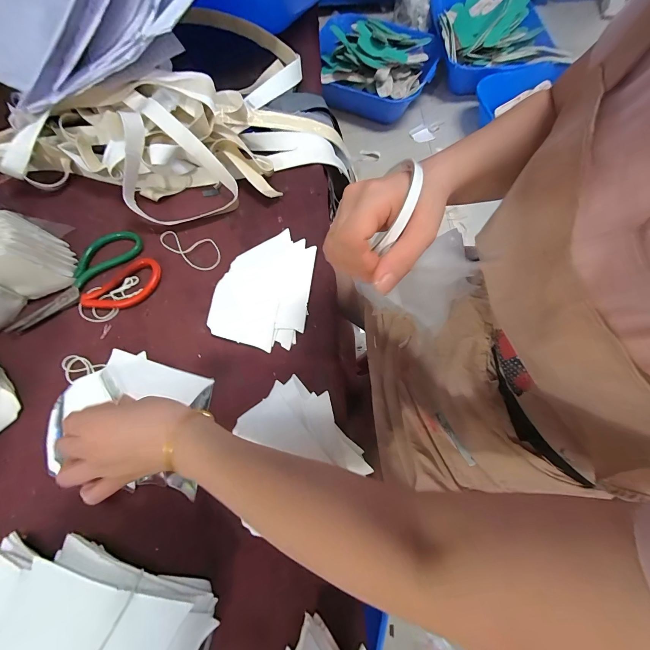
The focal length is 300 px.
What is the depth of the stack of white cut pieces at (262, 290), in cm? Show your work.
Edge pixels: (287, 229), (250, 346)
True size ≈ 16.2 cm
Size in pixels = √((287 − 250)² + (346 − 229)²) = 123 px
Distance from the camera = focal length × true size ÷ size in pixels = 300 × 16.2 ÷ 123 = 39.5 cm
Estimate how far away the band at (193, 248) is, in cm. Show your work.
Edge pixels: (160, 243), (221, 256)
True size ≈ 8.6 cm
Size in pixels = √((221 − 160)² + (256 − 243)²) = 62 px
Distance from the camera = focal length × true size ÷ size in pixels = 300 × 8.6 ÷ 62 = 41.6 cm
